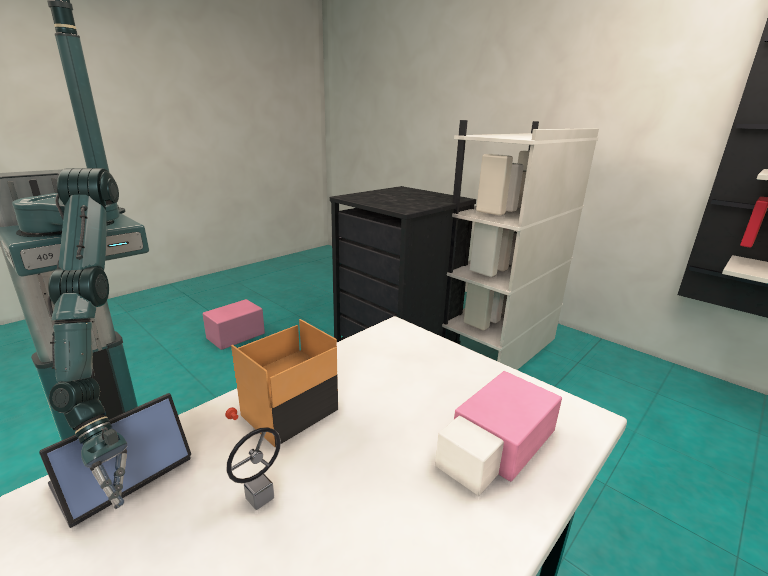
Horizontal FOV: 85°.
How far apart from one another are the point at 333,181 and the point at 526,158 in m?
2.937

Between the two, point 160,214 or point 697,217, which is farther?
point 160,214

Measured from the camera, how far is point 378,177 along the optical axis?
4521mm

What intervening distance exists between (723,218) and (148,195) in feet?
14.239

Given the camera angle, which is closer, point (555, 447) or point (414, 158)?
point (555, 447)

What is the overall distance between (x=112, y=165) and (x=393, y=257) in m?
2.725

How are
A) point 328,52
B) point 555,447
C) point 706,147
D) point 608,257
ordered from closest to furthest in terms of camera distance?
point 555,447 → point 706,147 → point 608,257 → point 328,52

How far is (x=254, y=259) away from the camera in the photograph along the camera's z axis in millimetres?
4715

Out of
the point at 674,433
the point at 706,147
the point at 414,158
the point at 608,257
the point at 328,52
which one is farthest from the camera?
the point at 328,52

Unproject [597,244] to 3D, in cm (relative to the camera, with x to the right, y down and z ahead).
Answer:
(161.2, -32.9, 314.8)

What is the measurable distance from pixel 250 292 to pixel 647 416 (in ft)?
10.736

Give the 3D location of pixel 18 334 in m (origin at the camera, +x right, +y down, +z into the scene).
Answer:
(-2.740, 0.349, 3.125)

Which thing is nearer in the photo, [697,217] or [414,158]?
[697,217]

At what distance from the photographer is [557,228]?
2.571 m

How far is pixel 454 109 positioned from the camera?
367.7cm

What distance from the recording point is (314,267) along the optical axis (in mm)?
4637

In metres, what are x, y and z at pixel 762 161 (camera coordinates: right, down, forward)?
(2.086, -0.697, 2.297)

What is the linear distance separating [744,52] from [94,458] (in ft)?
11.266

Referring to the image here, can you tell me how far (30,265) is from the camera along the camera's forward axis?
96.3 centimetres

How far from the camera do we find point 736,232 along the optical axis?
245.3 cm

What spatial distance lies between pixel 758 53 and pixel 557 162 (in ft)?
3.816

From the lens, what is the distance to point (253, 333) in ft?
10.340

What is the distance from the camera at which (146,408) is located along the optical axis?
0.972 meters
